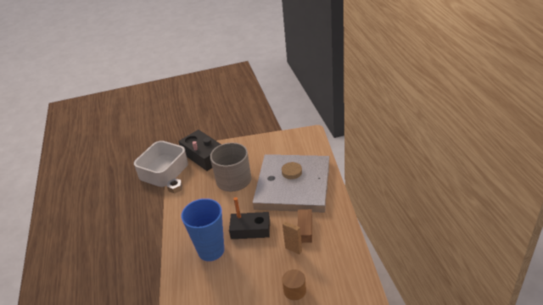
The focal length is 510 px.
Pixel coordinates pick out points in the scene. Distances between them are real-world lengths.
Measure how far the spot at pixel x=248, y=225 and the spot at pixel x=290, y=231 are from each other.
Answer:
11.2 centimetres.
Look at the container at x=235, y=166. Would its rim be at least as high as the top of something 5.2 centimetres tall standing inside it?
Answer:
Yes.
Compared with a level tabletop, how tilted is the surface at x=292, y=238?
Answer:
90°.
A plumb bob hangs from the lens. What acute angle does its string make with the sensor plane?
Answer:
39°.
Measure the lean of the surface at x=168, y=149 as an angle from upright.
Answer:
1°.
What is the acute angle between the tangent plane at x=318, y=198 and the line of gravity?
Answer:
90°.
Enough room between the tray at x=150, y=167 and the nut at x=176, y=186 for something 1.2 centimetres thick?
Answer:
No.
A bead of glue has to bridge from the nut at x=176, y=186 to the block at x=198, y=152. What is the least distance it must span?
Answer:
7.2 centimetres.
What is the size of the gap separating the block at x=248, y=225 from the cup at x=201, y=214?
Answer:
1.7 centimetres.
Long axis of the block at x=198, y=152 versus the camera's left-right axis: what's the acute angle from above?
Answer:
47°.
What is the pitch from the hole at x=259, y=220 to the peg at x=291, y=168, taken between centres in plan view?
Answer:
17.1 centimetres.
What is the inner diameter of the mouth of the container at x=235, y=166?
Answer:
8.2 centimetres.
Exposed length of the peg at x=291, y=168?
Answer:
1.2 centimetres.
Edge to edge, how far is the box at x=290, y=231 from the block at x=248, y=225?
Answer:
4.5 centimetres.
